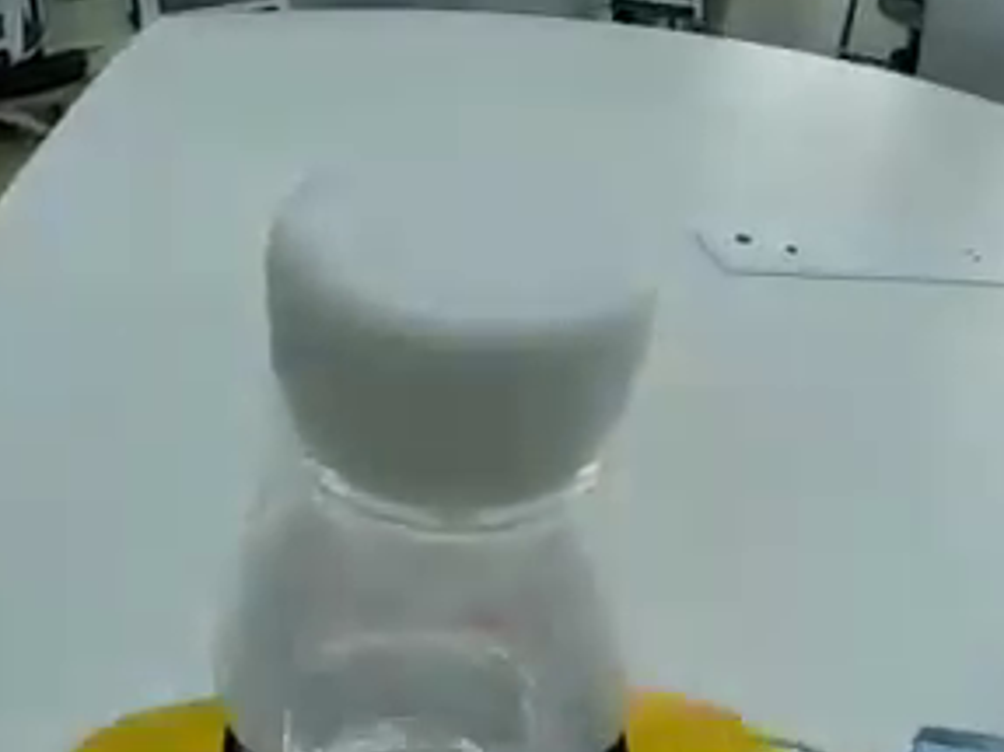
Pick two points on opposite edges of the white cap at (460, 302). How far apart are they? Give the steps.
True span ≈ 2.8 cm
Opposite edges: (460, 169), (460, 508)
Span in pixels = 508 - 169 = 339 px
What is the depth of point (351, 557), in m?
0.07
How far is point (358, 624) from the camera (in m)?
0.07
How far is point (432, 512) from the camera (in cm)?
6.2
